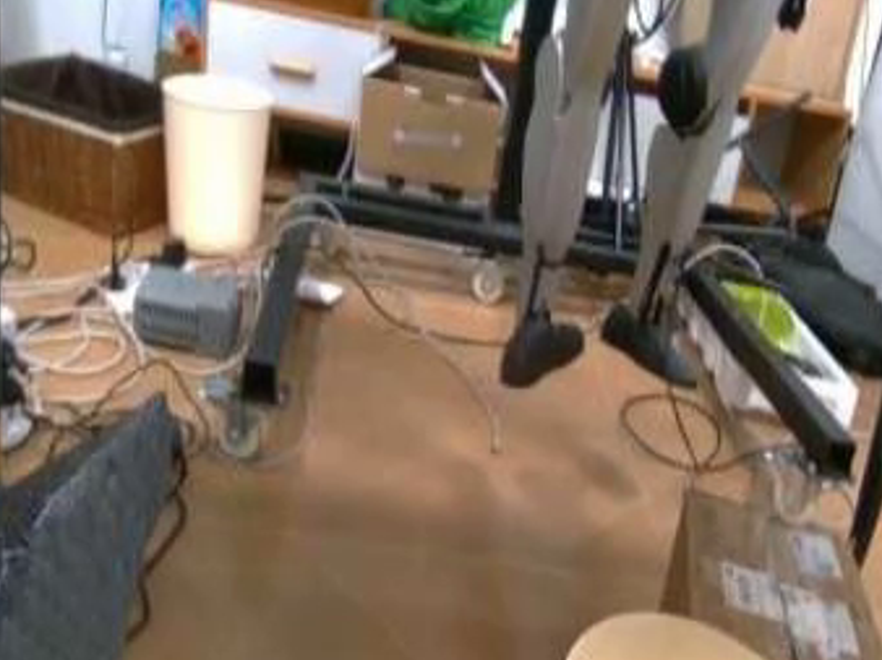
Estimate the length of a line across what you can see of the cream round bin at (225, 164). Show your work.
Actual span ≈ 21.2 cm
Endpoints: (168, 164), (264, 164)
Span in pixels = 264 - 168 = 96 px
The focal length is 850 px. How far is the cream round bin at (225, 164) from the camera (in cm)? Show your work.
Depth = focal length × actual span / span in pixels = 850 × 21.2 / 96 = 187.7 cm
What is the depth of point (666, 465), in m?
1.58
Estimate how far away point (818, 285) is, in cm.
219.4
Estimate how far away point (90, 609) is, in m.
0.10
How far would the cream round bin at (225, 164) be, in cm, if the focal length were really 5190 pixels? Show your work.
Depth = focal length × actual span / span in pixels = 5190 × 21.2 / 96 = 1146.1 cm
